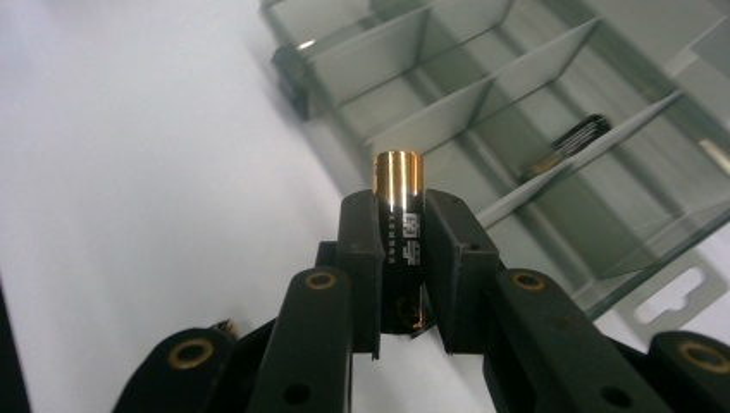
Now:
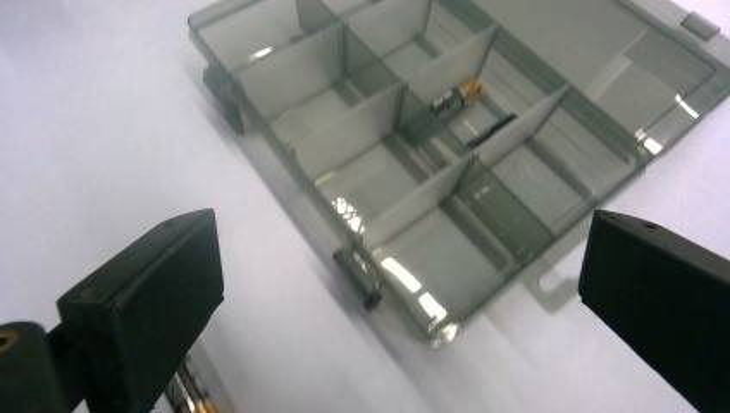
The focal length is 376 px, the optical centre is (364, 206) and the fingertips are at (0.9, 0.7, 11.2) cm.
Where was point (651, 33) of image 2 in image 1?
out of view
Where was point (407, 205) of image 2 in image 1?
[495, 211]
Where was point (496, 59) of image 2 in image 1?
[584, 55]
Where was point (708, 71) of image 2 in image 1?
out of view
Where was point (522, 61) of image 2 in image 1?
[622, 59]
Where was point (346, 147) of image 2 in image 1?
[420, 142]
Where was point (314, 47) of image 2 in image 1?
[392, 32]
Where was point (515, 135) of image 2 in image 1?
[608, 144]
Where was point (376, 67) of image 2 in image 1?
[455, 58]
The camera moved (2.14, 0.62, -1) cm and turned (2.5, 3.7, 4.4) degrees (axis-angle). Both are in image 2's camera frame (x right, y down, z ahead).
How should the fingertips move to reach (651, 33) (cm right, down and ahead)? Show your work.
Same point in image 1: out of view, so can't triangulate
Depth ≈ 24.2 cm
Right of the camera ≈ 18.7 cm
Down from the camera ≈ -11.3 cm
From the fingertips = (right, down, depth) - fingertips = (18.7, -11.3, 24.2) - (0.9, 0.7, 11.2) = (17.8, -12.0, 13.0) cm
Between the fingers? no
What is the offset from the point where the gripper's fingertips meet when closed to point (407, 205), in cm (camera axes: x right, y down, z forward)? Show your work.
Same point in image 1: (495, 211)
Lens distortion: small
Without the rotation = (495, 211) rotated by (-2.5, -3.7, -4.4) degrees = (469, 218)
Disparity in x = 469 - 407 = 62 px
Pixels from centre = 469 - 364 = 105 px
Depth = (focal length * move right - pixels from centre * move ahead) / disparity = (376 * 2.14 - 105 * (-1)) / 62 = (804.64 - (-105)) / 62 = 909.64 / 62 = 14.7 cm
Right of the camera = (x - centre x) * depth / focal length = (407 - 364) * 14.7 / 376 = 1.7 cm
Down from the camera = (y - centre y) * depth / focal length = (205 - 206) * 14.7 / 376 = 0.0 cm
From the fingertips = (right, down, depth) - fingertips = (1.7, 0.0, 14.7) - (0.9, 0.7, 11.2) = (0.8, -0.7, 3.5) cm
Between the fingers? no
